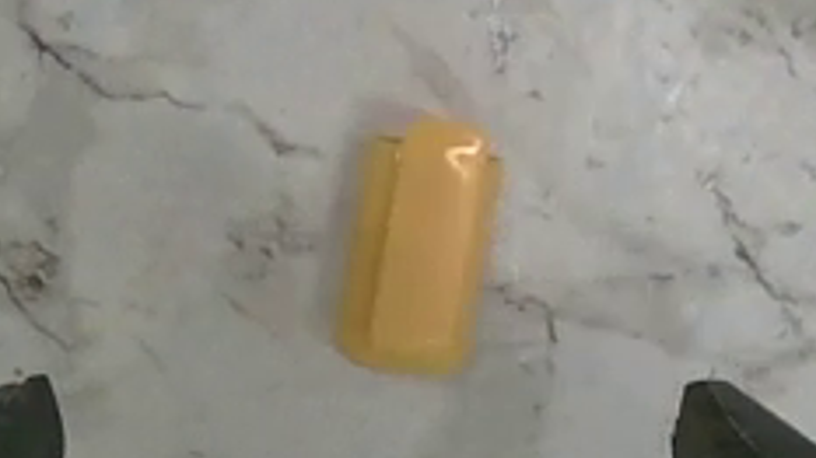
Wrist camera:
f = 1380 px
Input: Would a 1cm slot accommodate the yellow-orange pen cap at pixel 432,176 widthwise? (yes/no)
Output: No.
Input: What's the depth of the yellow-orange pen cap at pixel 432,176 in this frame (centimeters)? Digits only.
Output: 22.8
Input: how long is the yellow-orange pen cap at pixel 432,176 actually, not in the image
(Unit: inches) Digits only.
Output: 1.7
